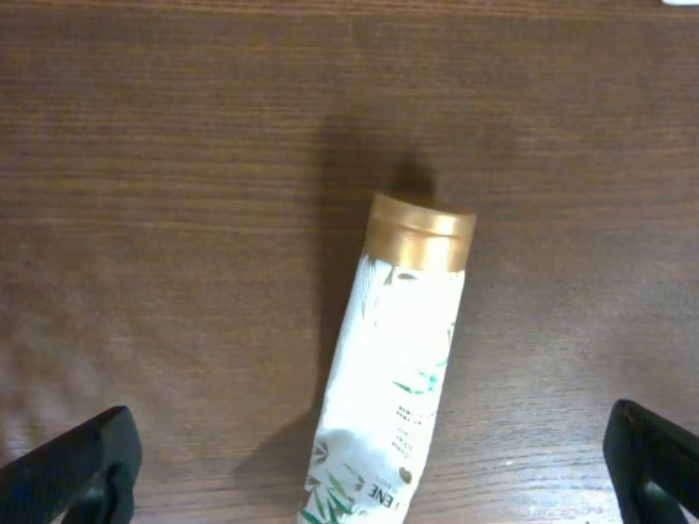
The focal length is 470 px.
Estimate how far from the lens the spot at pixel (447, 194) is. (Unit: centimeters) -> ~23.9 centimeters
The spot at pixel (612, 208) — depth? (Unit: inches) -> ~9.5 inches
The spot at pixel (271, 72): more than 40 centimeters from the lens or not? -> no
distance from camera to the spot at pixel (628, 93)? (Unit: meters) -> ~0.229 meters
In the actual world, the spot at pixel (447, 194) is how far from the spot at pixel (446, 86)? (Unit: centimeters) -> ~5.2 centimeters
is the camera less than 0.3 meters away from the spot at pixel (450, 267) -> yes
